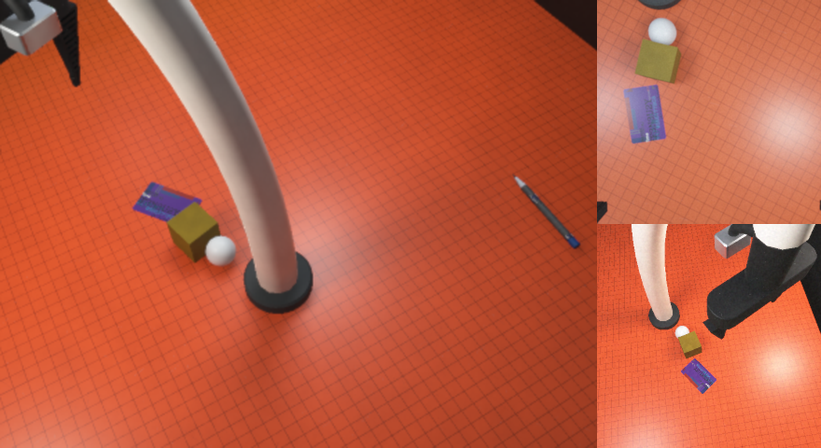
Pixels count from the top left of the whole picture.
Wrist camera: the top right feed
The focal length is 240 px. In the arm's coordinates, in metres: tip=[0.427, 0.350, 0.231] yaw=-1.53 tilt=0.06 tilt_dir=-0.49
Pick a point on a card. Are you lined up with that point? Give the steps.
Card: pixel (644, 114)
Where the gripper would land: (709, 132)
Gap right in the image ≈ -0.099 m
Gap up in the image ≈ 0.030 m
Image right, in the arm's axes = (cos(yaw), sin(yaw)) = (cos(-1.53), sin(-1.53)) = (0.041, -0.999)
Image up, in the arm's axes = (-sin(yaw), cos(yaw)) = (0.999, 0.041)
Move = gap right · image right + gap up · image up = -0.099 · (0.041, -0.999) + 0.030 · (0.999, 0.041) = (0.026, 0.100) m
New position = tip + move = (0.427, 0.350) + (0.026, 0.100) = (0.453, 0.450) m
Length of the move = √(0.026² + 0.100²) = 0.103 m
Lined up (within 0.02 m)? 0.103 ≥ 0.02, so no
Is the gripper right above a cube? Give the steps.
Cube: pixel (658, 61)
Where the gripper would land: (709, 132)
Gap right in the image ≈ -0.068 m
Gap up in the image ≈ 0.105 m
Image right, in the arm's axes = (cos(yaw), sin(yaw)) = (cos(-1.53), sin(-1.53)) = (0.041, -0.999)
Image up, in the arm's axes = (-sin(yaw), cos(yaw)) = (0.999, 0.041)
Move = gap right · image right + gap up · image up = -0.068 · (0.041, -0.999) + 0.105 · (0.999, 0.041) = (0.102, 0.072) m
New position = tip + move = (0.427, 0.350) + (0.102, 0.072) = (0.529, 0.422) m
Length of the move = √(0.102² + 0.072²) = 0.125 m
Lined up (within 0.02 m)? 0.125 ≥ 0.02, so no
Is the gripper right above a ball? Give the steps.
Ball: pixel (662, 31)
Where the gripper would land: (709, 132)
Gap right in the image ≈ -0.063 m
Gap up in the image ≈ 0.148 m
Image right, in the arm's axes = (cos(yaw), sin(yaw)) = (cos(-1.53), sin(-1.53)) = (0.041, -0.999)
Image up, in the arm's axes = (-sin(yaw), cos(yaw)) = (0.999, 0.041)
Move = gap right · image right + gap up · image up = -0.063 · (0.041, -0.999) + 0.148 · (0.999, 0.041) = (0.145, 0.069) m
New position = tip + move = (0.427, 0.350) + (0.145, 0.069) = (0.572, 0.419) m
Length of the move = √(0.145² + 0.069²) = 0.161 m
Lined up (within 0.02 m)? 0.161 ≥ 0.02, so no
